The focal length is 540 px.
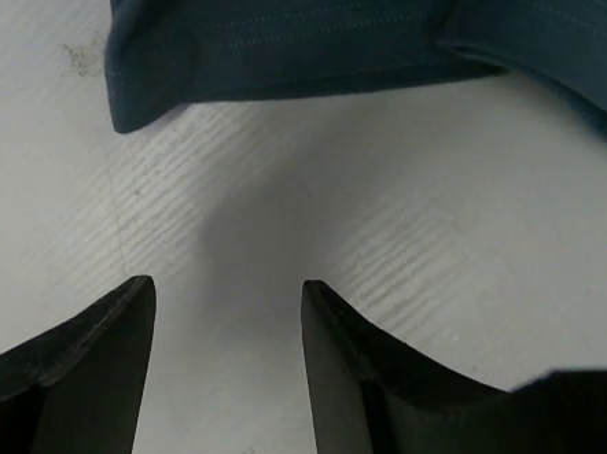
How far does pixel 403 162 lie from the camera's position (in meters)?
0.18

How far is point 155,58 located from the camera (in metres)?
0.16

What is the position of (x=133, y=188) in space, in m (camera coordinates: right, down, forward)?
(-0.057, -0.013, 0.177)

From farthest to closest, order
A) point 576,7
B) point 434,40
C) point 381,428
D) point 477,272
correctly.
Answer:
1. point 477,272
2. point 434,40
3. point 576,7
4. point 381,428

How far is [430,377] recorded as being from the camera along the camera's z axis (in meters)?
0.08

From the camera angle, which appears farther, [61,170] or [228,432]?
[228,432]

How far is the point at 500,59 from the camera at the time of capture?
0.494 feet

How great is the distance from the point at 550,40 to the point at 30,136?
15.7 cm

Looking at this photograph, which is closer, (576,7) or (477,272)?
(576,7)

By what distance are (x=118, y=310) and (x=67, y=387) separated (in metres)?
0.03

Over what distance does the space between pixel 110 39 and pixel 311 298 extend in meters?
0.09

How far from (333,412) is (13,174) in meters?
0.14

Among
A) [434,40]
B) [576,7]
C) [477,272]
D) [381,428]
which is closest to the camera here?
[381,428]

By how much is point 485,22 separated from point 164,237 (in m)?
0.12

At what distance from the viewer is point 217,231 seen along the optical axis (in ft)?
0.59

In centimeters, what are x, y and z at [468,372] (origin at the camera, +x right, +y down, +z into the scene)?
(5.8, 5.1, 19.6)

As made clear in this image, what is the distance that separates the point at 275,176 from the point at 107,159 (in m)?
0.06

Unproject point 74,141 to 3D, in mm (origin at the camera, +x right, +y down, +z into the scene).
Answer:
(-77, -29, 173)

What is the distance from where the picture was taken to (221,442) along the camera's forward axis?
0.20m

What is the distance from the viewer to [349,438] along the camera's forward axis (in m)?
0.08

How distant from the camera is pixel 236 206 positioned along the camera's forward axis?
0.18 meters

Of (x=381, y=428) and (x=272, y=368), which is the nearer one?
(x=381, y=428)

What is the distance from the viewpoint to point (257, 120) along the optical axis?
0.574 ft
